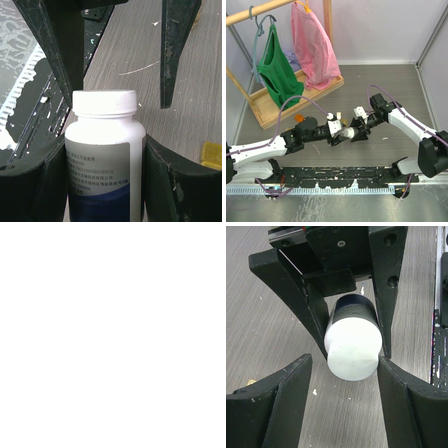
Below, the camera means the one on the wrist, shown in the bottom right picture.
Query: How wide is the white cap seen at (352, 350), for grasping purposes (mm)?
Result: 41 mm, roughly.
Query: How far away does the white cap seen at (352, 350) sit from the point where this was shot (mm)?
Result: Roughly 132 mm from the viewpoint.
